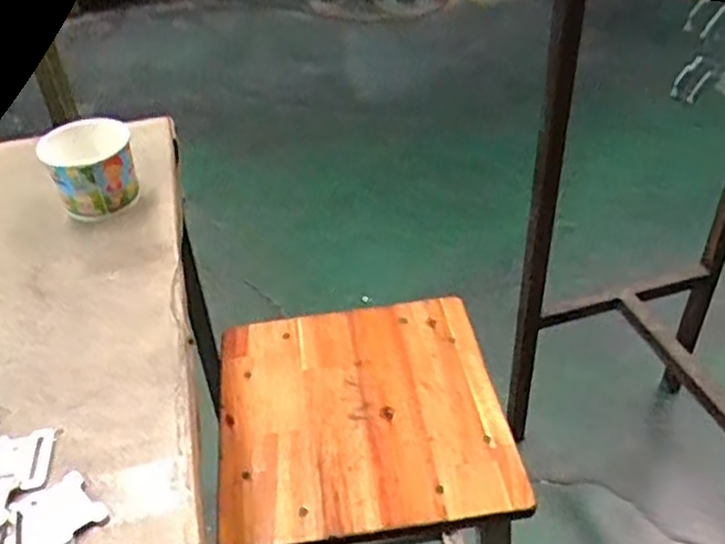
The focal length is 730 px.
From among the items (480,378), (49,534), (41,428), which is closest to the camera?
(49,534)

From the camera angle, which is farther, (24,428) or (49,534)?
(24,428)

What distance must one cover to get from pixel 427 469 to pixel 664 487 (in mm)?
842

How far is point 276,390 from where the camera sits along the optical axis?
0.793 metres

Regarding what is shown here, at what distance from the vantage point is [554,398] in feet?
5.028

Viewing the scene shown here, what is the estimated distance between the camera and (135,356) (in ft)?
2.023

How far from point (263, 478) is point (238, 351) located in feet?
0.573

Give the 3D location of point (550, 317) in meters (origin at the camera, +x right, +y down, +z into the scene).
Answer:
(0.354, 0.086, 1.378)

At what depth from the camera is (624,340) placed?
1.406m

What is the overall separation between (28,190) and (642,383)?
3.913ft

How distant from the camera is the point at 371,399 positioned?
0.774 m

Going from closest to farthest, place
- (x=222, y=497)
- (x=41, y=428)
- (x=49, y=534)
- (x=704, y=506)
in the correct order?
(x=49, y=534)
(x=41, y=428)
(x=222, y=497)
(x=704, y=506)

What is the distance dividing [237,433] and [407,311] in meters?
0.247

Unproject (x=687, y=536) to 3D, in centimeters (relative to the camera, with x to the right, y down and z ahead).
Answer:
(58.6, 47.7, 132.2)

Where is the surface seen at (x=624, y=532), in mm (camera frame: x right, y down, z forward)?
(469, 465, 1312)

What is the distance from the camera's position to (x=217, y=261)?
5.767 feet

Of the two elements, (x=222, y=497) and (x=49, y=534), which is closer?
(x=49, y=534)

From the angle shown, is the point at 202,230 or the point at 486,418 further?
the point at 202,230

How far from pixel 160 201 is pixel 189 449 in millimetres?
333

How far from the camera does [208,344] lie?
1.120 m

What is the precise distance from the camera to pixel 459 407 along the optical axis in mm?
765

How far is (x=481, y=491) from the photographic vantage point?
68.8cm

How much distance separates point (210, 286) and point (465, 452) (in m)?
1.180
